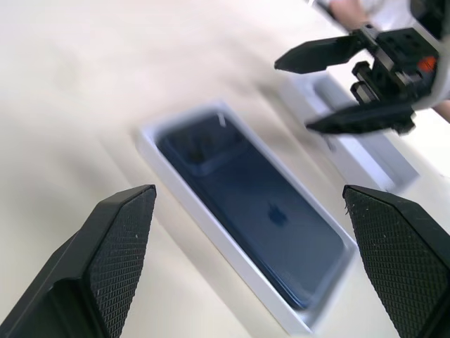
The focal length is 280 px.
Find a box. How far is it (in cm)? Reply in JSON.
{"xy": [211, 228], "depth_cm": 18.5}
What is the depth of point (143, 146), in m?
0.204
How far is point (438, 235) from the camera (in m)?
0.064
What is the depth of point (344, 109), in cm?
20.0
